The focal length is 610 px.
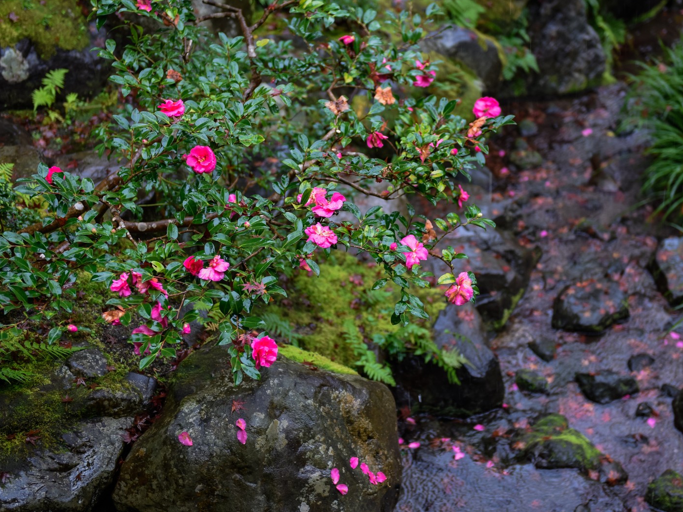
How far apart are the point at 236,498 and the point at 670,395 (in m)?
3.30

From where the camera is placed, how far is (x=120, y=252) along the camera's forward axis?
11.9ft

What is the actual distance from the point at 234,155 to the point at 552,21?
519cm

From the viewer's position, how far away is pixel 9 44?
4724 millimetres

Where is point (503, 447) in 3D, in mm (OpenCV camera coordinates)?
(1129, 1331, 4199)

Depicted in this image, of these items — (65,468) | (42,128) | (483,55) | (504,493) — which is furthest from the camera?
(483,55)

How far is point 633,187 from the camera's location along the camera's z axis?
234 inches

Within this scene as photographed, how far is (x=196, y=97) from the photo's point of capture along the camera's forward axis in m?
3.73

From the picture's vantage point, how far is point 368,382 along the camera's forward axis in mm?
3548

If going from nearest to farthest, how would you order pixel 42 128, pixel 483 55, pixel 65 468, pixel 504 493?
pixel 65 468 → pixel 504 493 → pixel 42 128 → pixel 483 55

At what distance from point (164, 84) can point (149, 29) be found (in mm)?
1986

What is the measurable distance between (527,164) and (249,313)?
15.4ft

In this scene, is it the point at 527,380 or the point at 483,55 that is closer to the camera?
the point at 527,380

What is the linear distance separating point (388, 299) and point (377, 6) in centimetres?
316

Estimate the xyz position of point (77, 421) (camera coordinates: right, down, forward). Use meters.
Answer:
(-1.31, 0.82, 3.14)

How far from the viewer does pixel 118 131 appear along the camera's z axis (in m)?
4.39

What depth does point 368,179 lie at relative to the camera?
10.1 feet

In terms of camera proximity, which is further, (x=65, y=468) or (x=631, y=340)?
(x=631, y=340)

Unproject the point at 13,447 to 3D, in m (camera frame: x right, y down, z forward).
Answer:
(-1.54, 0.91, 3.00)

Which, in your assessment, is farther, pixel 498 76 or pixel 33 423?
pixel 498 76

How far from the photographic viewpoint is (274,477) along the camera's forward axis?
3032mm

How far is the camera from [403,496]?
3920 millimetres

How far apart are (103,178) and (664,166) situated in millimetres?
4872
